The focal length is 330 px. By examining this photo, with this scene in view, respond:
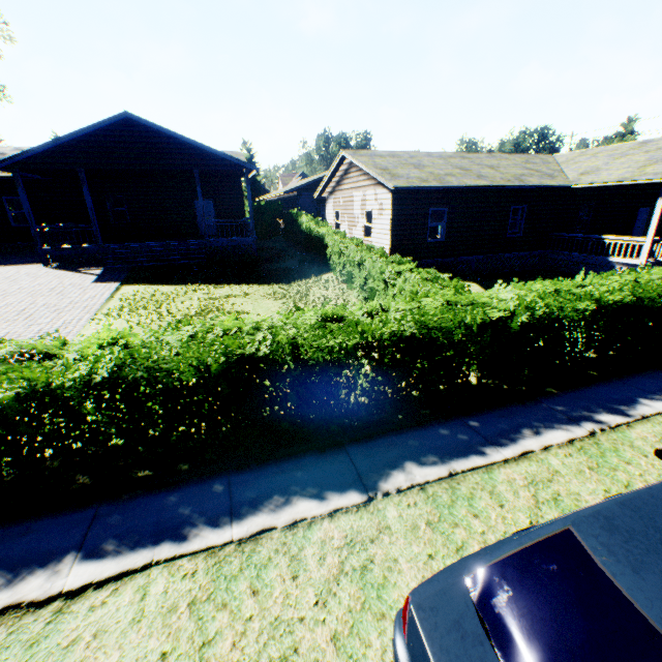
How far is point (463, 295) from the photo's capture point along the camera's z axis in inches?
257

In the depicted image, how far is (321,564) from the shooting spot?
3568 millimetres

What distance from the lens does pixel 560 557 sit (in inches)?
85.0

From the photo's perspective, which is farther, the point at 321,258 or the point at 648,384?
the point at 321,258

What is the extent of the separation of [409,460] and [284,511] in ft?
6.42

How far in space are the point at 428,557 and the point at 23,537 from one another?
476 centimetres

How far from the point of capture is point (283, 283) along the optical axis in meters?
14.4

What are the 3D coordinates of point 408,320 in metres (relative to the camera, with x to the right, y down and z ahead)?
(1.28, -0.18, 5.49)

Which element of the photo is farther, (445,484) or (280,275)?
(280,275)

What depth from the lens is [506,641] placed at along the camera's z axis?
195 centimetres

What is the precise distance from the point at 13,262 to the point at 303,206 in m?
19.6

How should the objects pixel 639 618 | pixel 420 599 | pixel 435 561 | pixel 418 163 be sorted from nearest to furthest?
1. pixel 639 618
2. pixel 420 599
3. pixel 435 561
4. pixel 418 163

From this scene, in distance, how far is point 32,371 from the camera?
153 inches

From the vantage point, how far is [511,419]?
588 centimetres

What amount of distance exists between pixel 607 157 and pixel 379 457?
22.5m

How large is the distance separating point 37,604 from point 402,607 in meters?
3.57

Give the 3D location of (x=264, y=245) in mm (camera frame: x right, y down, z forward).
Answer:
(-4510, -5769, 22375)

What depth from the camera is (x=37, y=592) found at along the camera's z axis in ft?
11.1

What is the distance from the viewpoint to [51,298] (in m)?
12.0

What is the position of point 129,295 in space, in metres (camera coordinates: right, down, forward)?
(-7.66, -1.36, 12.60)

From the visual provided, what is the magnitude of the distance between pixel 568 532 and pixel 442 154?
2218 cm

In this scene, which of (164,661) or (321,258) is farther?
(321,258)

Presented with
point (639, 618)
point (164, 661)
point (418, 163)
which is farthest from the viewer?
point (418, 163)
